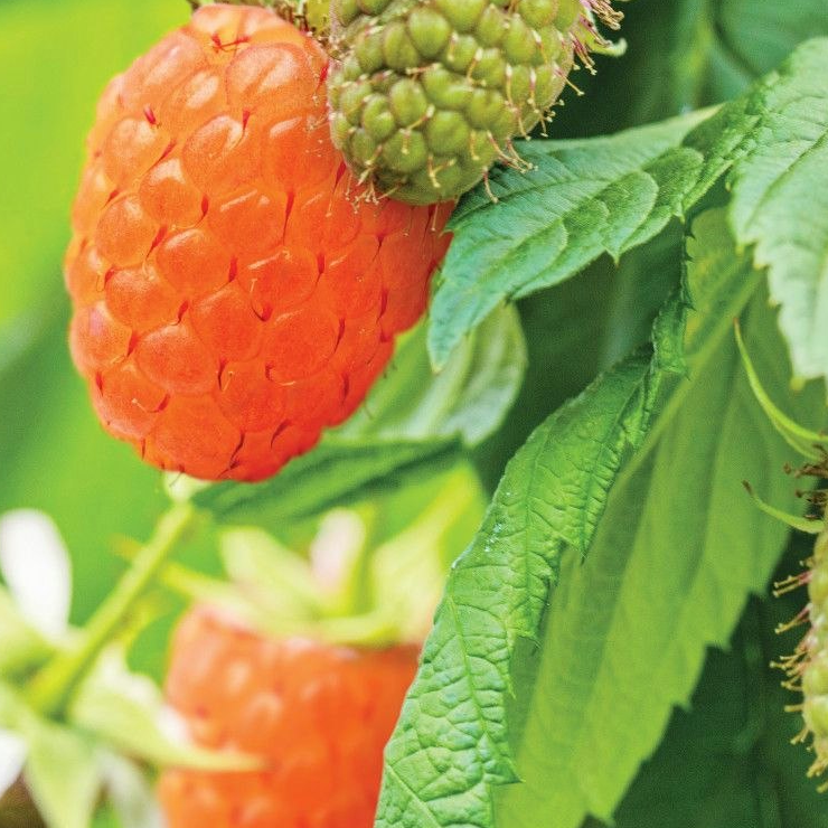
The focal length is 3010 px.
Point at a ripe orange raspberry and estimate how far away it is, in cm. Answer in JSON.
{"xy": [233, 251], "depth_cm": 15.5}
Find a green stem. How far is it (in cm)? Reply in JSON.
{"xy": [111, 613], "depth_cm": 19.1}
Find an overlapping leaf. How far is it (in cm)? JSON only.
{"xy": [511, 636], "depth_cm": 14.4}
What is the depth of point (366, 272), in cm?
15.5
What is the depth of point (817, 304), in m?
0.138
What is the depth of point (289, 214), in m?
0.154
